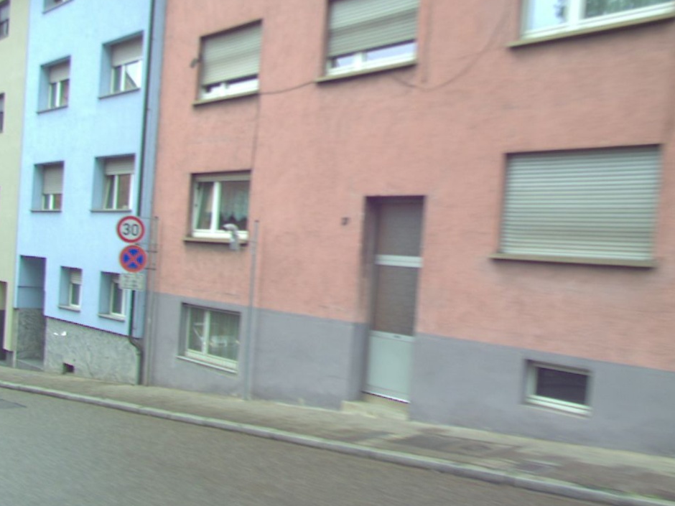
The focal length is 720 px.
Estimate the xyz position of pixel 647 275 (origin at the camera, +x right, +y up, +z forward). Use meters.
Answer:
(3.53, -0.25, 7.92)

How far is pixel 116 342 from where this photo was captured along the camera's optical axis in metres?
17.0

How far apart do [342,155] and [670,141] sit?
544 cm

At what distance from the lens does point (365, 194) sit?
11.4 meters

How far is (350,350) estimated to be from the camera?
1141 cm

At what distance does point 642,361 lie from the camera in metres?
7.84

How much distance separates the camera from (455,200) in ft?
33.0

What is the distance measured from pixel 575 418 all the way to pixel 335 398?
4.34 meters

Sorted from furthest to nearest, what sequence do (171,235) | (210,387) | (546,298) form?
(171,235)
(210,387)
(546,298)

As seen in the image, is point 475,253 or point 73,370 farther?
point 73,370

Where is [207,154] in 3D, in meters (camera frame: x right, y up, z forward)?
(-2.60, 1.91, 14.92)

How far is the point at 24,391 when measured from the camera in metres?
16.5

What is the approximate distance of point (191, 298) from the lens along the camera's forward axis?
14.9m

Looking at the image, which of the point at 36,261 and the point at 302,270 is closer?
the point at 302,270

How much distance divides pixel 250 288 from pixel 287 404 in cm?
233

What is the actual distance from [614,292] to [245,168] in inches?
308

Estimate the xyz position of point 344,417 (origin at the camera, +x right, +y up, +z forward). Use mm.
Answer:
(113, -2474, 10951)

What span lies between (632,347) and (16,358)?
18933 mm

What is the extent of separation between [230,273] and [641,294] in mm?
8224

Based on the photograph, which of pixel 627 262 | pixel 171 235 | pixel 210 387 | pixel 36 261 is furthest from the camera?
pixel 36 261

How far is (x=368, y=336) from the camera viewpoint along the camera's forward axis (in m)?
11.5

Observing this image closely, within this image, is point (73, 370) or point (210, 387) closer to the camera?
point (210, 387)

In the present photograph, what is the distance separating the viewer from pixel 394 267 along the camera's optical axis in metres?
11.8
